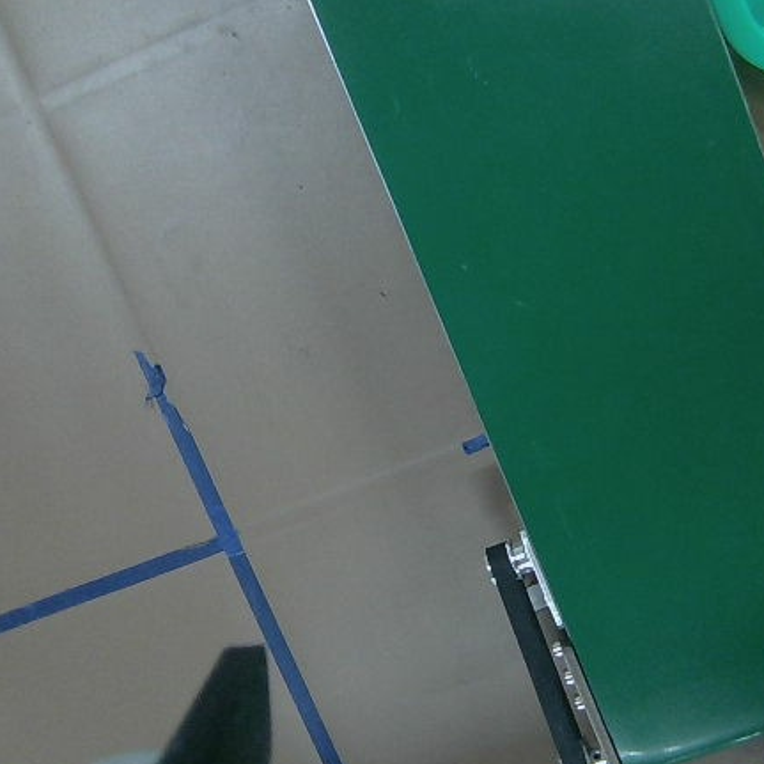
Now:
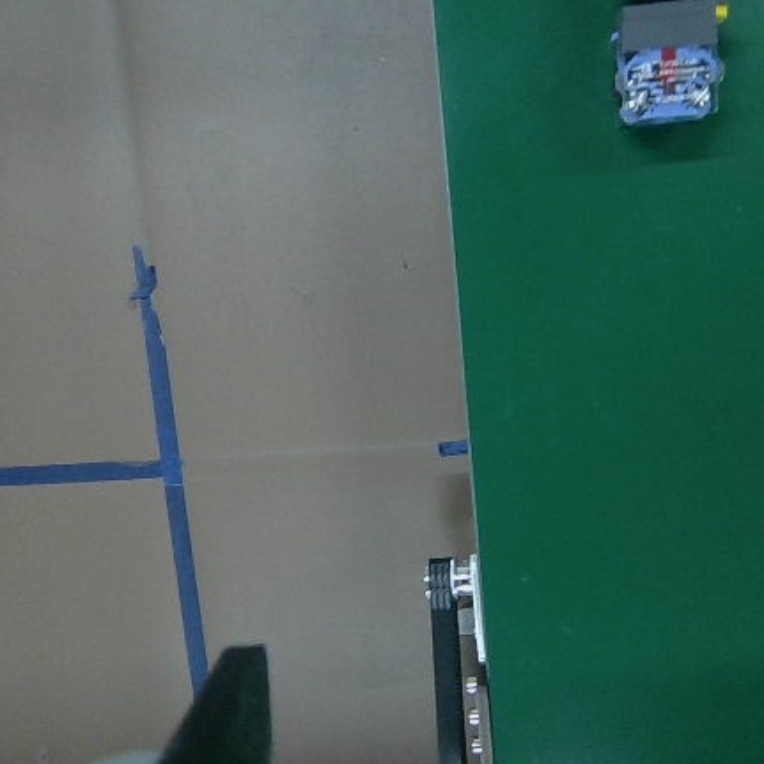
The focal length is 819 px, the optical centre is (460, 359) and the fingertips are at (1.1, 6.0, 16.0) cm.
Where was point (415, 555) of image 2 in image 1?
[472, 551]
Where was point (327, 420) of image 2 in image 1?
[355, 454]
